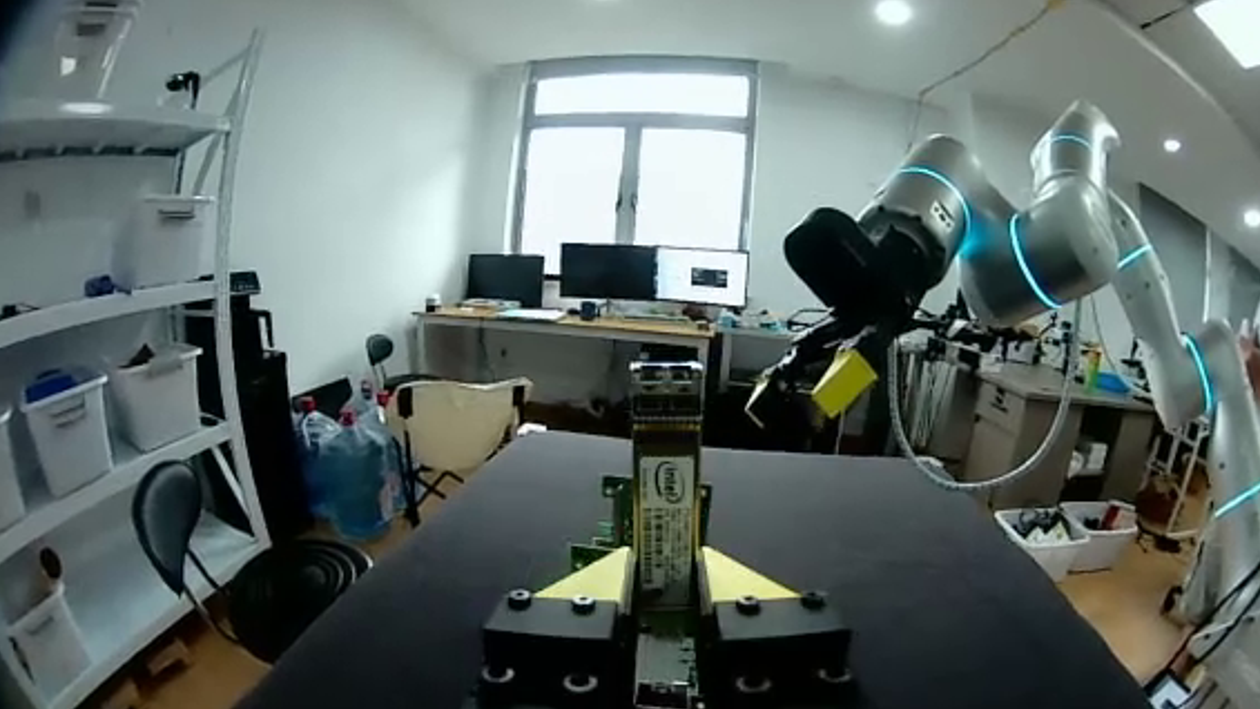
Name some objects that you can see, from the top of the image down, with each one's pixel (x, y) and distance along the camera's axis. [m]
1. computer monitor: [587, 270]; 2.930 m
2. computer monitor: [683, 275]; 2.861 m
3. computer monitor: [498, 277]; 3.131 m
4. wooden desk: [696, 337]; 2.387 m
5. plastic water bottle: [375, 422]; 1.613 m
6. beige chair: [444, 429]; 1.375 m
7. plastic water bottle: [315, 431]; 1.479 m
8. plastic water bottle: [360, 502]; 1.483 m

